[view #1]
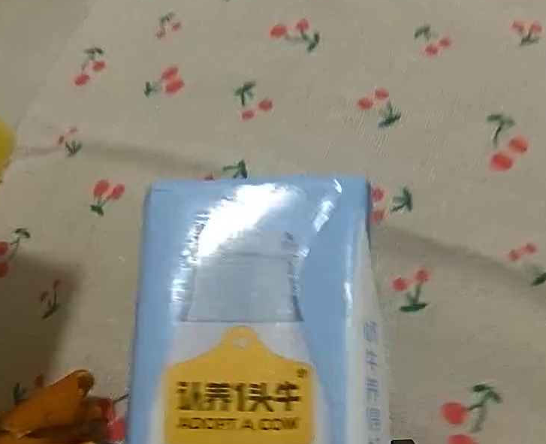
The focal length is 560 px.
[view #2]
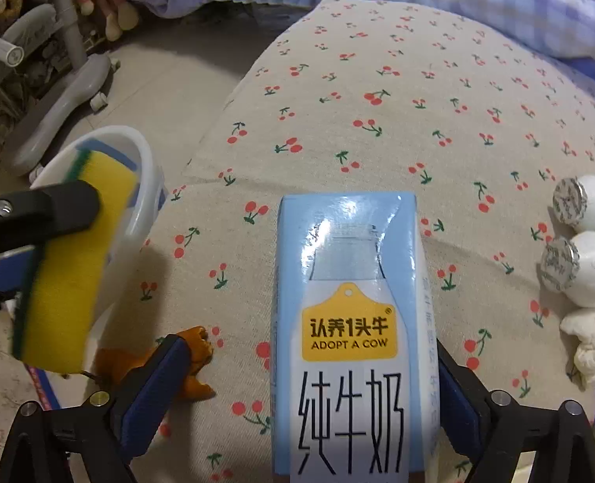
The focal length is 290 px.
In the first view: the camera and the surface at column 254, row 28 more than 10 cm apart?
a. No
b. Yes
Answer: b
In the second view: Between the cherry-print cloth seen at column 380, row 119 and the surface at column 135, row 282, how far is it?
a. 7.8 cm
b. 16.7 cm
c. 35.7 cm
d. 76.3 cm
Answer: b
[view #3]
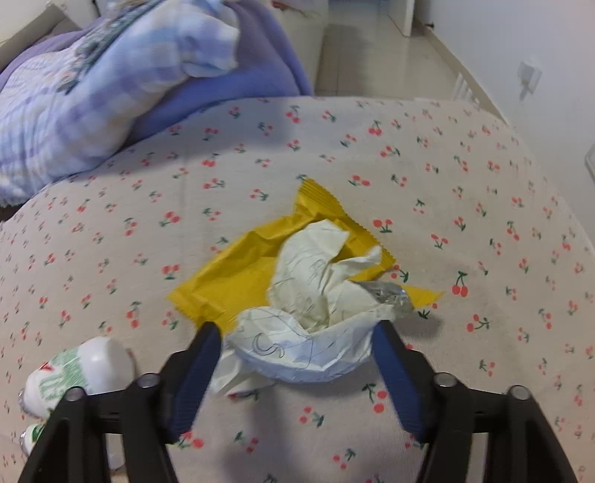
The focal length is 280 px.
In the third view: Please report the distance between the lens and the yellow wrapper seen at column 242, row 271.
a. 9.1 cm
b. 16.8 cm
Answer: b
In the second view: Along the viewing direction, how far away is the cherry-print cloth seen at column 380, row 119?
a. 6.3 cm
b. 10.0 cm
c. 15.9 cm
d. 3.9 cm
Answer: c
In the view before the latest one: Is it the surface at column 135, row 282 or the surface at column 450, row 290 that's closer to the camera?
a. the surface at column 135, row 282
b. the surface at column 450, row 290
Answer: b
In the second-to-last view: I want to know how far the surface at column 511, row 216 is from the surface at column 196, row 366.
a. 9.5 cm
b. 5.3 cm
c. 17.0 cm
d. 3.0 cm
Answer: c
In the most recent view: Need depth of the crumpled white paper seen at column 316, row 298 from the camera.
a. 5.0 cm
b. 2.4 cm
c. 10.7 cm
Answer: c
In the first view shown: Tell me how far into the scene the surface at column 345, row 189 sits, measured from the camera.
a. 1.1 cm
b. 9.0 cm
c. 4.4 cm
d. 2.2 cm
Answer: b
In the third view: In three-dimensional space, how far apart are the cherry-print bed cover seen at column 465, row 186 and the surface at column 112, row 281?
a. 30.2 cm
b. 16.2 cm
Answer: a
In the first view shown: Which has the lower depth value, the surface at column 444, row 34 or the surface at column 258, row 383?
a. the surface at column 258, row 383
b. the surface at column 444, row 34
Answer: a
